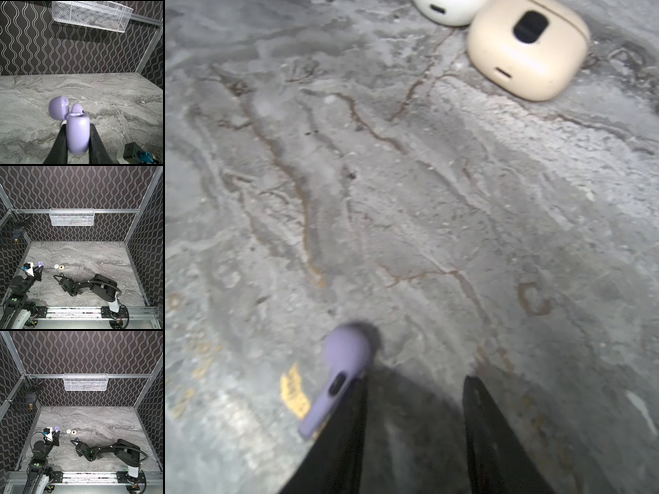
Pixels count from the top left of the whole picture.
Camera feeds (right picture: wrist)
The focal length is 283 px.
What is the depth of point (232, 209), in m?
0.12
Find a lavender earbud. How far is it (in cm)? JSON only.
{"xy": [344, 364], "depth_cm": 9.2}
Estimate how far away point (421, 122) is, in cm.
13.5
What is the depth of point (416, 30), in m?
0.15
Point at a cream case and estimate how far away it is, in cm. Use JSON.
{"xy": [527, 45], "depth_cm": 12.2}
